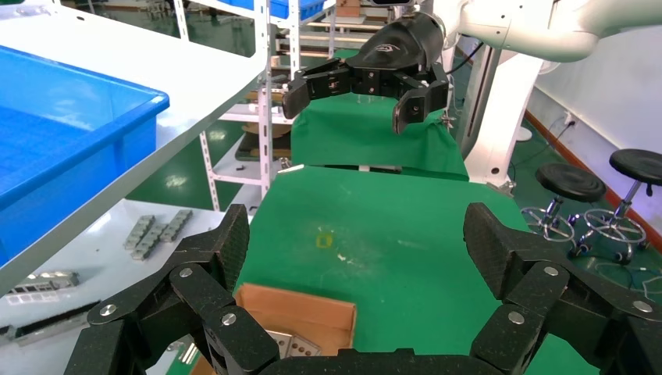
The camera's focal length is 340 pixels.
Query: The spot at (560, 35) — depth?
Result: Looks like 51.0 cm.
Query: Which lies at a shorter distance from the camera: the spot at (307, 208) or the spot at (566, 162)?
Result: The spot at (307, 208) is in front.
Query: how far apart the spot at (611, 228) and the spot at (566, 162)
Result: Close to 102.8 cm.
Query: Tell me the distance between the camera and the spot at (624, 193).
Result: Around 223.8 cm.
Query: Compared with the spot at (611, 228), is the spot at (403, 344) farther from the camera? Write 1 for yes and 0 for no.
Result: 0
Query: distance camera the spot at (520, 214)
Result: It's 77.7 cm away.
